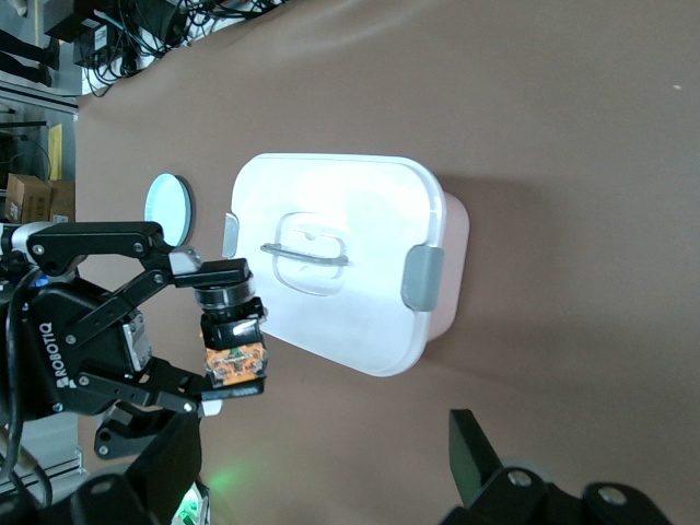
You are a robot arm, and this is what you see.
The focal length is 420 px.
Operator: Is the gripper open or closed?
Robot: It looks open.
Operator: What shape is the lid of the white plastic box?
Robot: Rectangular with rounded corners.
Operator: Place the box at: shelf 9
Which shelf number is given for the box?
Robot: Shelf 9.
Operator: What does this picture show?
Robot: A black robot arm is beside a white lidded plastic box and a round, pale blue-white disc on a plain brownish surface, with cables and cardboard boxes in the background.
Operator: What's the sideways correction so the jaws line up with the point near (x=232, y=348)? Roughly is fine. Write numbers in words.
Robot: left: two inches
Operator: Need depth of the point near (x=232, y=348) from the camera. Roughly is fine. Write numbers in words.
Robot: ten inches
